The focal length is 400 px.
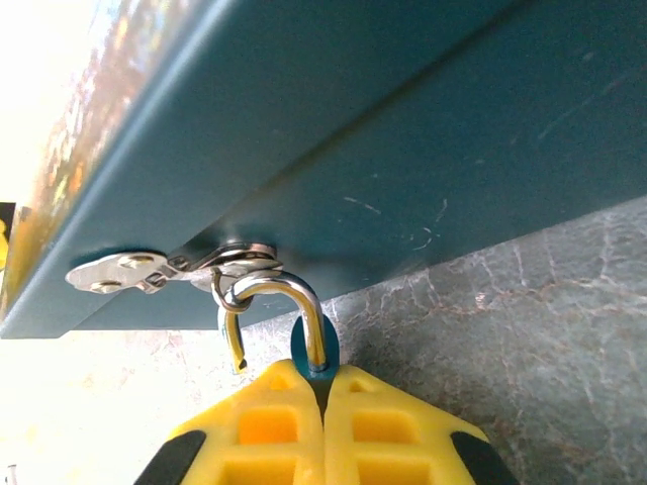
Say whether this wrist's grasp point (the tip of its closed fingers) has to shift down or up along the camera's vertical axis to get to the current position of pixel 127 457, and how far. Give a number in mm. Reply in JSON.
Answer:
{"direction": "down", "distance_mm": 89}

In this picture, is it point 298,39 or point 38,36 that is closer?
point 298,39

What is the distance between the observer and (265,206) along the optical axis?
65 mm

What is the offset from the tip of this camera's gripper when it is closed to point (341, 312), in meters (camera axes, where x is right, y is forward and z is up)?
(0.004, 0.022, 0.014)

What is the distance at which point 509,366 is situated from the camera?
78 millimetres

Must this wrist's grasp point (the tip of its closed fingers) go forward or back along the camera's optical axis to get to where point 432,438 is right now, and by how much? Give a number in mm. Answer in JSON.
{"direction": "back", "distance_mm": 30}

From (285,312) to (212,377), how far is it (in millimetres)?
57

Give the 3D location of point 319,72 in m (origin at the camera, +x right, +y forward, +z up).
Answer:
(-0.001, 0.038, 0.016)

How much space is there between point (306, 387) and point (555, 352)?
4.8 centimetres

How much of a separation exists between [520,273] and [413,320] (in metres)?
0.028

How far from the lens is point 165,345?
0.208 m

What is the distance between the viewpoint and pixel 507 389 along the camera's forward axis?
0.255ft

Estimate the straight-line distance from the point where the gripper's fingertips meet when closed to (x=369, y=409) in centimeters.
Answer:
2.3

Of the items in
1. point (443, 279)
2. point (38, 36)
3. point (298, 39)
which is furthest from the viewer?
point (38, 36)

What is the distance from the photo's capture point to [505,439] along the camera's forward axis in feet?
0.251

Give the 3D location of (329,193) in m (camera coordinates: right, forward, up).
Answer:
(0.000, 0.062, 0.007)

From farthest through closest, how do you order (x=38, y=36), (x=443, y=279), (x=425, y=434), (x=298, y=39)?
(x=38, y=36), (x=443, y=279), (x=425, y=434), (x=298, y=39)

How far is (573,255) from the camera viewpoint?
73mm

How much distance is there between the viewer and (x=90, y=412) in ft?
0.970

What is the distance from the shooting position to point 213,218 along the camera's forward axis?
0.061 m

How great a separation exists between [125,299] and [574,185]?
107 mm

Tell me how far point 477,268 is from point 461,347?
1.8cm

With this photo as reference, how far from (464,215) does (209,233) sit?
4.7 cm

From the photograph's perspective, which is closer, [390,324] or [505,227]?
[505,227]

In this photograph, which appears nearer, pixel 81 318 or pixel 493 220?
pixel 493 220

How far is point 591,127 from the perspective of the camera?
0.051m

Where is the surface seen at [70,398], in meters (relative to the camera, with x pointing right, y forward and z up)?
(-0.230, 0.350, -0.143)
